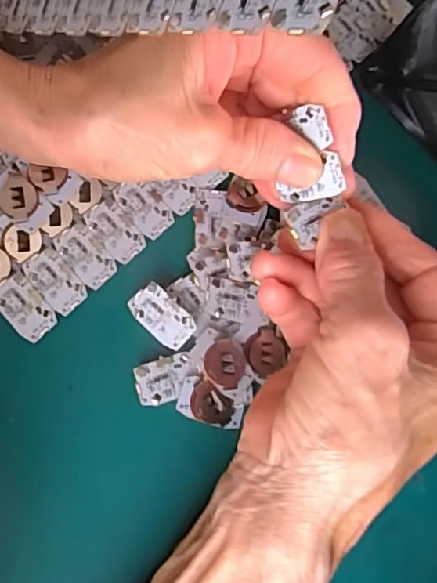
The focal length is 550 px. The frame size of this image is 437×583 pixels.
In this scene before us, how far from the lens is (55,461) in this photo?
241 mm

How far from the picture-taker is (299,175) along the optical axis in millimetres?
220

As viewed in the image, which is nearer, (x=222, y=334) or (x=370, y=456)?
(x=370, y=456)

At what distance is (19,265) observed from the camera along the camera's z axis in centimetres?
24.2

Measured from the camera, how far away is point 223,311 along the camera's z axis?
9.93 inches

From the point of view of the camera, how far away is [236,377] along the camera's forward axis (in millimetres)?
250

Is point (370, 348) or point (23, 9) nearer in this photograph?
point (370, 348)

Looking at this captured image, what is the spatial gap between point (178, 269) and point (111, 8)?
4.70 inches

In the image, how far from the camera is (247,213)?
0.872 ft

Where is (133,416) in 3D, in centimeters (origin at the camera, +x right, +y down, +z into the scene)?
(-3.9, 5.3, 24.8)

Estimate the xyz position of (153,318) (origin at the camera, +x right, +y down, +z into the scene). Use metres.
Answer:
(-0.031, 0.011, 0.253)

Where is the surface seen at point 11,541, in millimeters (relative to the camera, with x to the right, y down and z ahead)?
(-88, 103, 232)

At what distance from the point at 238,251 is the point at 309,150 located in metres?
0.060

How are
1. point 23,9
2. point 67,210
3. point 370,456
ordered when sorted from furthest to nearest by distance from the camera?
1. point 67,210
2. point 23,9
3. point 370,456

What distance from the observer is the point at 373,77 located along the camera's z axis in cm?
29.4

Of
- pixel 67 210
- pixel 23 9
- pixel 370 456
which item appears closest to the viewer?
pixel 370 456

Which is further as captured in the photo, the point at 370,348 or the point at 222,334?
the point at 222,334

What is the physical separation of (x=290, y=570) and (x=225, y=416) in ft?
0.253

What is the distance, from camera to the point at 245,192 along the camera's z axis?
268mm

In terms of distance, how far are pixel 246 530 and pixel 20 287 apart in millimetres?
131

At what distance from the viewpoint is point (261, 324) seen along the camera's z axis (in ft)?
0.852

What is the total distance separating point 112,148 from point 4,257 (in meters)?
0.085

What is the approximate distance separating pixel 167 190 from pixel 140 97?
84 millimetres
